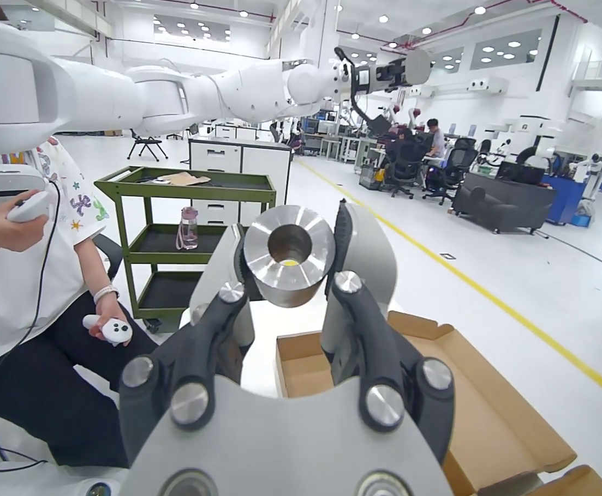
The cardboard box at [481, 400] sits 52.1 cm from the camera.
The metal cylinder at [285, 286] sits 10.3 cm from the camera.
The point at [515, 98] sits 466.2 cm from the camera.
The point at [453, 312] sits 166.3 cm from the camera.
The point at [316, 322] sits 68.6 cm from the camera.
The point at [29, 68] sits 23.3 cm from the camera.
